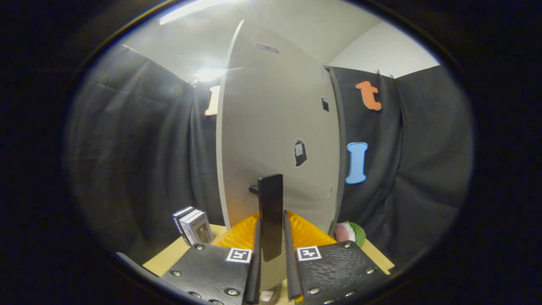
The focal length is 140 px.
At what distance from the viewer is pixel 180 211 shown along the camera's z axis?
511 mm

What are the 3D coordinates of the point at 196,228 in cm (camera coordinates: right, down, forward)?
(-36.8, 38.3, 50.1)

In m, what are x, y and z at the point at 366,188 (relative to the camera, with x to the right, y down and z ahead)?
(0.646, 0.248, 0.805)

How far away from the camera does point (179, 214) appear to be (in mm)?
479

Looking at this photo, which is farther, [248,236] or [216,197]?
[216,197]

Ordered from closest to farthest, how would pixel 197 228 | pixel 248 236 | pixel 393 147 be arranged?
1. pixel 248 236
2. pixel 197 228
3. pixel 393 147

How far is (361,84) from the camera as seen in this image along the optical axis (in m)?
0.72

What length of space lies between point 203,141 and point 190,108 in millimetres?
355

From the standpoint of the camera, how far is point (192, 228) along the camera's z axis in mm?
465

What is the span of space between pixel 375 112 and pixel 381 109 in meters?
0.07

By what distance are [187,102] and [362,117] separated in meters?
1.30

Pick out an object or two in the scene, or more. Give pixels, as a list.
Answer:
- light wooden tabletop (170, 258)
- small dark tag (300, 151)
- watermelon-slice toy (351, 233)
- white shoe cabinet door (275, 127)

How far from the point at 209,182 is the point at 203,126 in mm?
467

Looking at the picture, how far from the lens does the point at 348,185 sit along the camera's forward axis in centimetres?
82.7

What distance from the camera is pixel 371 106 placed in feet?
2.39

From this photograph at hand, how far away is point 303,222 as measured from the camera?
0.12 m

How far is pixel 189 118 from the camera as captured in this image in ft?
2.89

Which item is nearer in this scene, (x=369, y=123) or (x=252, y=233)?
(x=252, y=233)
